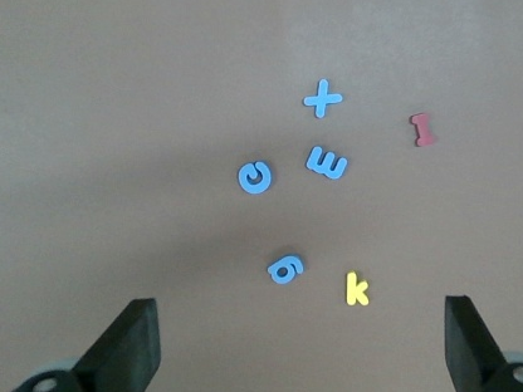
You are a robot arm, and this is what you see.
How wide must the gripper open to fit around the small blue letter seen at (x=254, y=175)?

Approx. 1.3 in.

